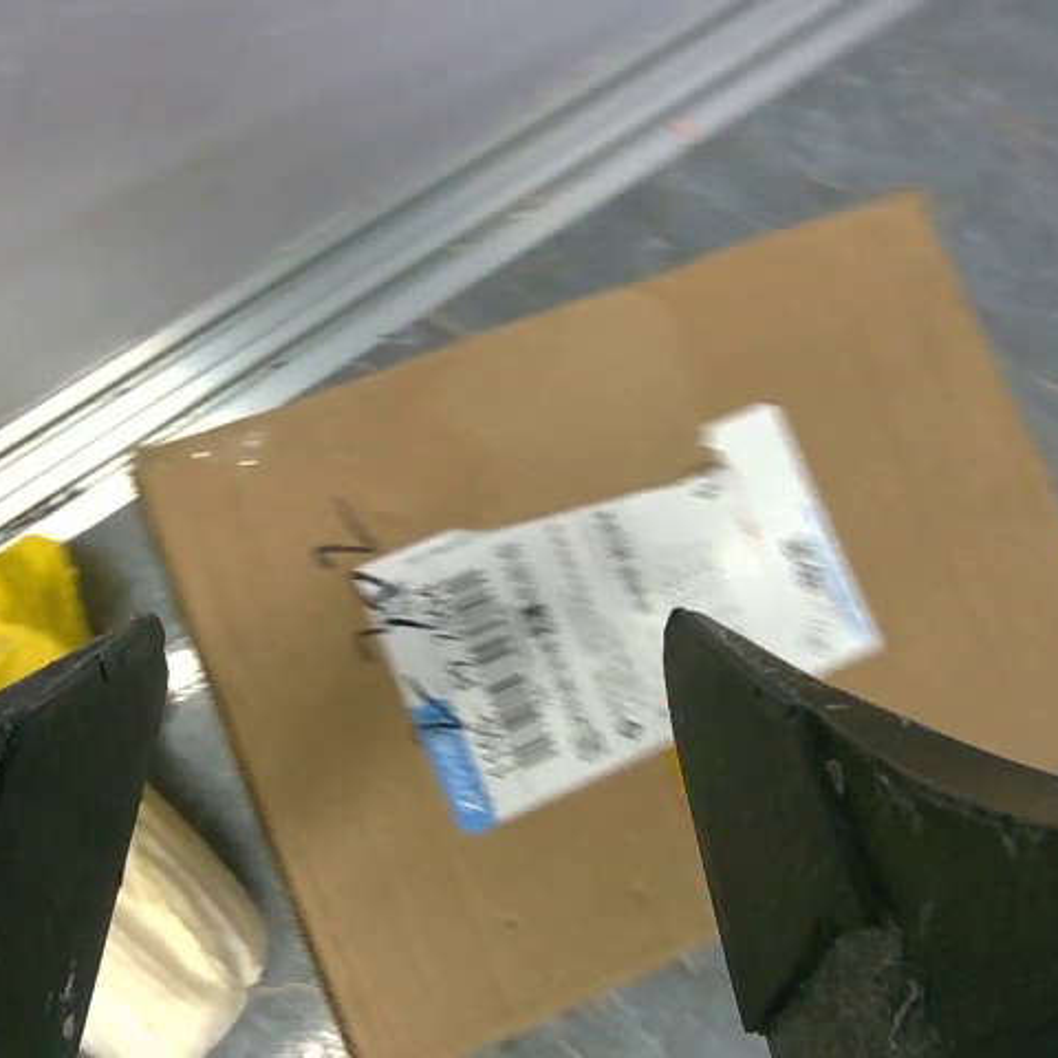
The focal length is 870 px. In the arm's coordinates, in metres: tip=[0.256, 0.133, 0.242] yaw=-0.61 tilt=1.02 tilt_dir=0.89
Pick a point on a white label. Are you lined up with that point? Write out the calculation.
White label: at (523, 629)
Where the gripper would land if lowered vertically: (380, 648)
Error right in the picture ≈ 0.038 m
Error up in the picture ≈ 0.005 m
Picture right, in the arm's axes = (cos(yaw), sin(yaw)) = (cos(-0.61), sin(-0.61)) = (0.820, -0.573)
Picture up, in the arm's axes = (-sin(yaw), cos(yaw)) = (0.573, 0.820)
Move = error right · picture right + error up · picture up = 0.038 · (0.820, -0.573) + 0.005 · (0.573, 0.820) = (0.034, -0.018) m
Target = tip + move = (0.256, 0.133) + (0.034, -0.018) = (0.290, 0.115) m
Distance to move = √(0.034² + (-0.018)²) = 0.038 m
Lined up (within 0.02 m)? 0.038 ≥ 0.02, so no
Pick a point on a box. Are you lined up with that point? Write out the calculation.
Box: at (452, 937)
Where the gripper would land if lowered vertically: (380, 648)
Error right in the picture ≈ 0.019 m
Error up in the picture ≈ -0.073 m
Picture right, in the arm's axes = (cos(yaw), sin(yaw)) = (cos(-0.61), sin(-0.61)) = (0.820, -0.573)
Picture up, in the arm's axes = (-sin(yaw), cos(yaw)) = (0.573, 0.820)
Move = error right · picture right + error up · picture up = 0.019 · (0.820, -0.573) + (-0.073) · (0.573, 0.820) = (-0.026, -0.071) m
Target = tip + move = (0.256, 0.133) + (-0.026, -0.071) = (0.230, 0.062) m
Distance to move = √((-0.026)² + (-0.071)²) = 0.076 m
Lined up (within 0.02 m)? 0.076 ≥ 0.02, so no
